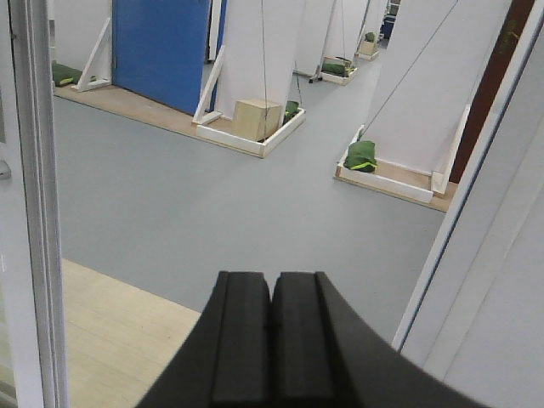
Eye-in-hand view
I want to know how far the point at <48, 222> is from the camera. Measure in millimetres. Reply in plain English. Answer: The point at <48, 222> sits 775 millimetres from the camera.
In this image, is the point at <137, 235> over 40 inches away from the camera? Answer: Yes.
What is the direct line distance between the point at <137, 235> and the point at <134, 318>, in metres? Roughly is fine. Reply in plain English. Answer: From the point at <137, 235> to the point at <134, 318> it is 0.52 metres.
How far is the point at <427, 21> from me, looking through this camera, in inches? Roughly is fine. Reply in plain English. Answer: From the lens, the point at <427, 21> is about 109 inches away.
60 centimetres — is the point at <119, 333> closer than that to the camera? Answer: No.
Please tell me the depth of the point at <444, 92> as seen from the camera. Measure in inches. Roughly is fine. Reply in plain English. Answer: The camera is separated from the point at <444, 92> by 114 inches.
